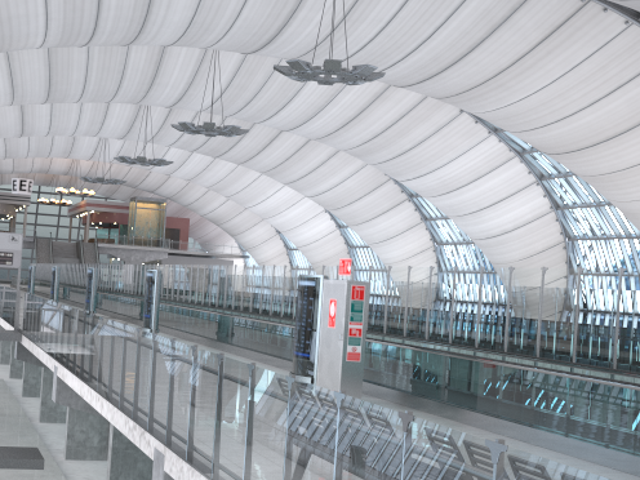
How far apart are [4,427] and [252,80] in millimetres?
25475

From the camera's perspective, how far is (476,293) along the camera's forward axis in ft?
61.9

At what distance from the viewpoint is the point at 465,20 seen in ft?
152

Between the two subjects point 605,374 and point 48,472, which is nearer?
point 605,374

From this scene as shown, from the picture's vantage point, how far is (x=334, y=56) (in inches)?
1982

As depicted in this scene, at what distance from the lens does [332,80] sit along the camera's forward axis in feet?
137

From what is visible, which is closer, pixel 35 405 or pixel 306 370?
pixel 306 370

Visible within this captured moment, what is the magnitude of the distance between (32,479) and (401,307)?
18.6 meters

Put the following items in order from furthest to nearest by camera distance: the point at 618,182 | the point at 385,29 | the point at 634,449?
the point at 618,182, the point at 385,29, the point at 634,449

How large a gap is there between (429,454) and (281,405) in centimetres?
239

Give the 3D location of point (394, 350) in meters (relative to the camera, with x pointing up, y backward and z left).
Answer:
(-1.73, -18.00, -1.16)

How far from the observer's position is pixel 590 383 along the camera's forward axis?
41.9 feet

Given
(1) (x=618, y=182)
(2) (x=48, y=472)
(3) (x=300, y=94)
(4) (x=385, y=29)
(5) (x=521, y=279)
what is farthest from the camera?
(3) (x=300, y=94)

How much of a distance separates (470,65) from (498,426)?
36.5 meters

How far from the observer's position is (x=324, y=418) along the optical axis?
695 centimetres

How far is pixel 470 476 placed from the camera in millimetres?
5108

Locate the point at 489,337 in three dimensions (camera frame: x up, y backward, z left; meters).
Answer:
(-1.55, -18.30, -2.68)

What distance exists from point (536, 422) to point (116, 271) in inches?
1665

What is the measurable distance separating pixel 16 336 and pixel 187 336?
487 centimetres

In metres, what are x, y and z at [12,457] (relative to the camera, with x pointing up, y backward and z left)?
(-4.30, -22.19, 6.08)

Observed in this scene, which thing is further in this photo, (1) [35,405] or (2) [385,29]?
(1) [35,405]

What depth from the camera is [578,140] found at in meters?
53.0

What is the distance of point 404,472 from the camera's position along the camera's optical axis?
5.78 m
